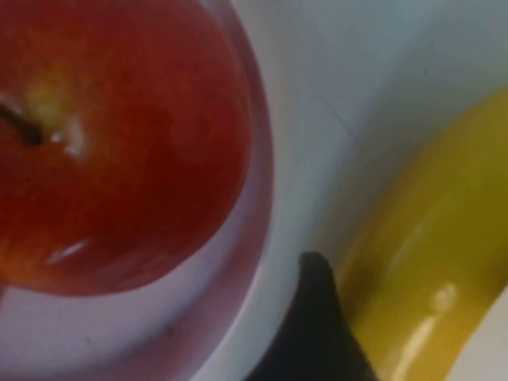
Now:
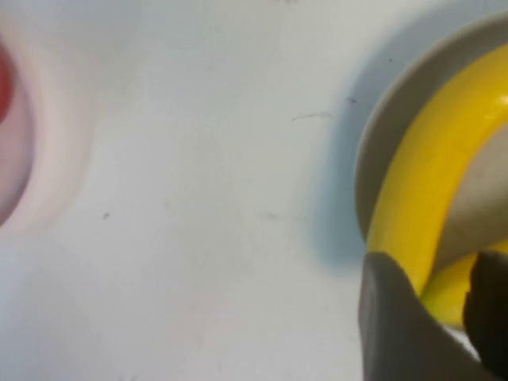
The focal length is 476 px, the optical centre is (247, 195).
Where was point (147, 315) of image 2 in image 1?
out of view
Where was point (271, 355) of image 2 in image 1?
out of view
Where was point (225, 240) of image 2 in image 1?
out of view
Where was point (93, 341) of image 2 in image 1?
out of view
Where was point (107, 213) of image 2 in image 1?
out of view
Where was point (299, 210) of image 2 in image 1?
out of view
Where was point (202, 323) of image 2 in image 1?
out of view
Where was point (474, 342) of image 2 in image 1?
on the gripper
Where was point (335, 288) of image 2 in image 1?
out of view
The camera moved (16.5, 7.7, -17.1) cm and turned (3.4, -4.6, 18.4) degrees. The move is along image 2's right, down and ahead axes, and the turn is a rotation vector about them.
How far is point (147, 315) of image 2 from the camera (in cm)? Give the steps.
Match in image 1: out of view, so can't triangulate
Estimated depth ≈ 34.1 cm
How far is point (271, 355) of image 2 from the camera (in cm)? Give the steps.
Match in image 1: out of view, so can't triangulate
Estimated depth ≈ 32.5 cm
